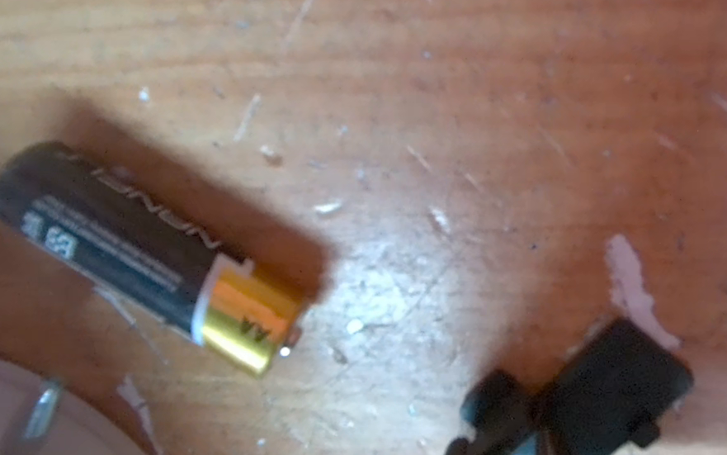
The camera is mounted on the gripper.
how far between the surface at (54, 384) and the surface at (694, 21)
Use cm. 13.8 cm
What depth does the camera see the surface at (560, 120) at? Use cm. 7.6 cm
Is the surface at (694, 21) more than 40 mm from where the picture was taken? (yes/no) Yes
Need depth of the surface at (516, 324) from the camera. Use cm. 9.3 cm
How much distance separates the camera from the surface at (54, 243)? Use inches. 4.0 in
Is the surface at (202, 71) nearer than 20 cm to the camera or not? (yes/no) Yes
